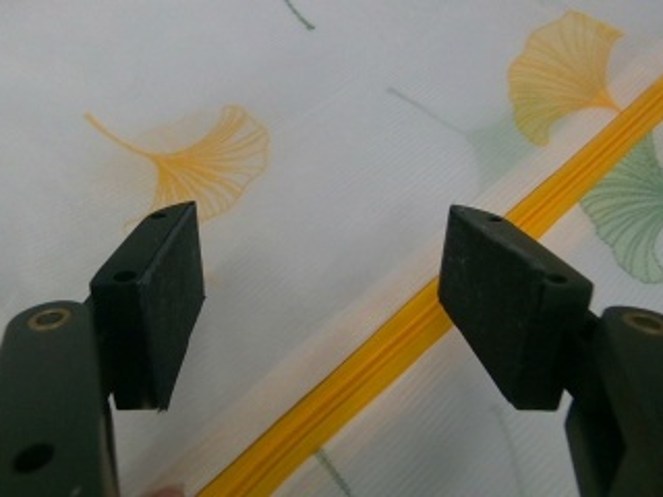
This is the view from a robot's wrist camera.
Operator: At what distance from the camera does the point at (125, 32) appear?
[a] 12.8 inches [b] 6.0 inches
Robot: b
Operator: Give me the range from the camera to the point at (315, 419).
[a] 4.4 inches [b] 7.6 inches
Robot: a
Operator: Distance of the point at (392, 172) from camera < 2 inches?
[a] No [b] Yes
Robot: a
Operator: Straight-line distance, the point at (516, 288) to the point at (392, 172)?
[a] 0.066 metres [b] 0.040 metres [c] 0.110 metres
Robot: a
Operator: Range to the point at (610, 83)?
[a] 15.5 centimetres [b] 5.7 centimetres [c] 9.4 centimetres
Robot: a
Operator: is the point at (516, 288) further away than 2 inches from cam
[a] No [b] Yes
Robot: b
